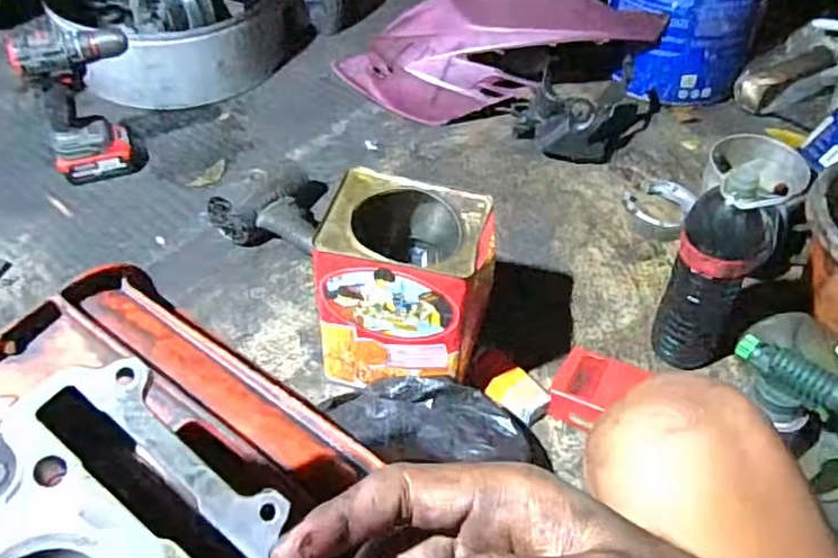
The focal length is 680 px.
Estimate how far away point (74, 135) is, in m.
1.025
